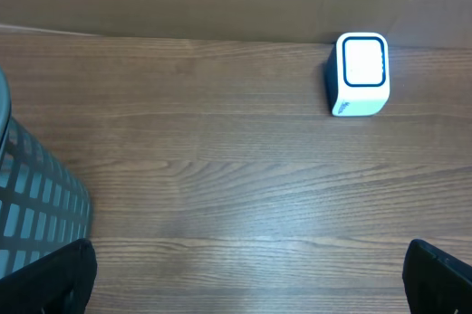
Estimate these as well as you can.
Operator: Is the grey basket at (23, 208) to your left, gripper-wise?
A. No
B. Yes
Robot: B. Yes
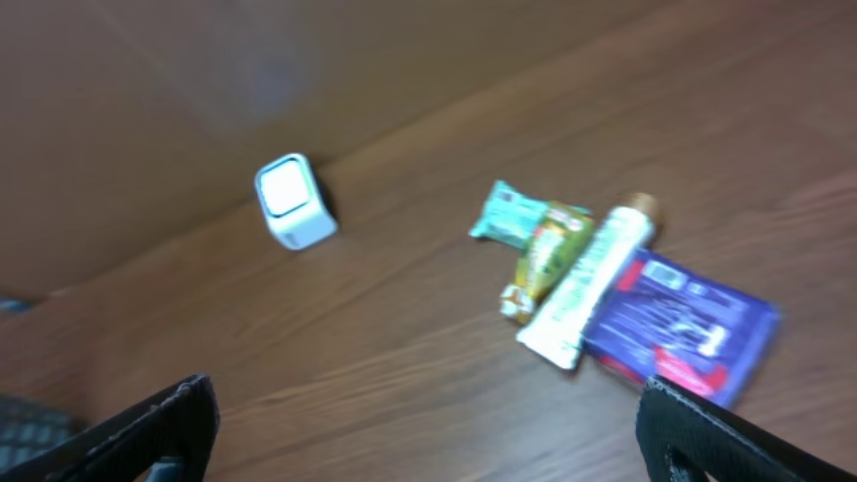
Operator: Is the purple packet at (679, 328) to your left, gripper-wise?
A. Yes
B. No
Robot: B. No
